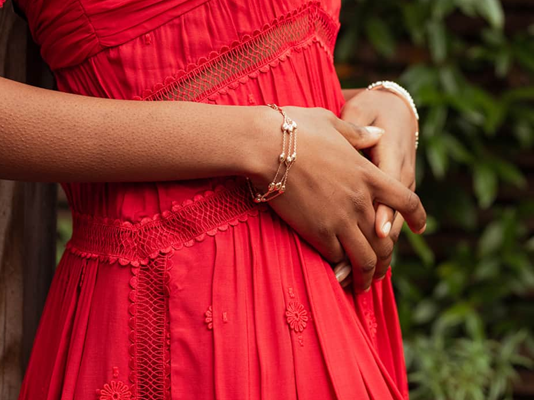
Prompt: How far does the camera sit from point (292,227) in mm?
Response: 909

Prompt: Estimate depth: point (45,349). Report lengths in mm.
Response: 929

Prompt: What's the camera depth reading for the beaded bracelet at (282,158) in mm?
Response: 883

